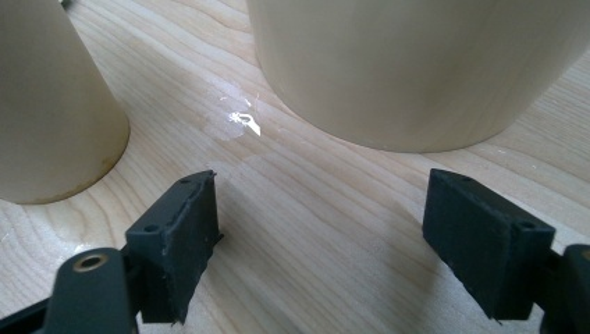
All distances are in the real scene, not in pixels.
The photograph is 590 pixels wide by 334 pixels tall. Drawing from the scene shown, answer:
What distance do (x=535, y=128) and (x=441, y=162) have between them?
4.7 centimetres

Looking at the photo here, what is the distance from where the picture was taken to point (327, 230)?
10.5 centimetres

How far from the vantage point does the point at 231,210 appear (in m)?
0.109

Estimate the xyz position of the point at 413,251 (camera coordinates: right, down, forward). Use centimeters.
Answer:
(4.0, 2.8, 10.1)

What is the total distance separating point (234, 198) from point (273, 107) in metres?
0.045

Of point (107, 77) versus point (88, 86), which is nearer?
point (88, 86)

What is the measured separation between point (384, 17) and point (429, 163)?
0.206 ft

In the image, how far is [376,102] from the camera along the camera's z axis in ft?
0.330

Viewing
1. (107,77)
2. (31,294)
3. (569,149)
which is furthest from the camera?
(107,77)

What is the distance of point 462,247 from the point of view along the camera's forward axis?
0.236 feet

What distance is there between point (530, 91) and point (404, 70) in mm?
49

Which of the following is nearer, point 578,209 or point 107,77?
point 578,209

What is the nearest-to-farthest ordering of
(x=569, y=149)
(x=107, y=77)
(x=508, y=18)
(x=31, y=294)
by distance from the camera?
1. (x=508, y=18)
2. (x=31, y=294)
3. (x=569, y=149)
4. (x=107, y=77)

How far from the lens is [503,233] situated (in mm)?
59

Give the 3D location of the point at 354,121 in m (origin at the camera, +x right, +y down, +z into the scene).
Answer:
(0.022, -0.017, 0.112)

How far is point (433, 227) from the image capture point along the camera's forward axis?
0.088 metres

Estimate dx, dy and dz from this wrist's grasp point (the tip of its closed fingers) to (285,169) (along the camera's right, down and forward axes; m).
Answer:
(-0.012, -0.006, 0.005)

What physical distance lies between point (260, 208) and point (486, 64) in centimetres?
8.3

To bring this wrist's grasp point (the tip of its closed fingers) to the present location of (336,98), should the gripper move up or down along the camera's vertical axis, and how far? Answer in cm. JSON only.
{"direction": "up", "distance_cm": 3.1}

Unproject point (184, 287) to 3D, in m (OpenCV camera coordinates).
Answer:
(-0.024, 0.026, 0.066)

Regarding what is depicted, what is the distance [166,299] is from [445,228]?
6.9 cm

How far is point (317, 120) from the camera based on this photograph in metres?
0.123

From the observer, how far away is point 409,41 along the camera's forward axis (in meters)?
0.080

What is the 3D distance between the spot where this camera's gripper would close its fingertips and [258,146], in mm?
29

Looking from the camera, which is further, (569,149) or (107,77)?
(107,77)

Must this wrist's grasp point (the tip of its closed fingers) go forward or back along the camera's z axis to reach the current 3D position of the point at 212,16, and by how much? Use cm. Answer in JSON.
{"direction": "forward", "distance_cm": 5.3}

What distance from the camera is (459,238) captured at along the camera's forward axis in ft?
0.238
